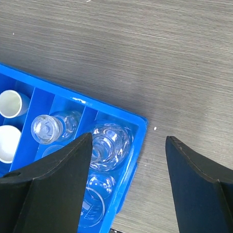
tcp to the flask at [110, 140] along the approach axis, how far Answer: about 6.7 cm
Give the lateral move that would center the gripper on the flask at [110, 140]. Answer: left: 2.7 cm
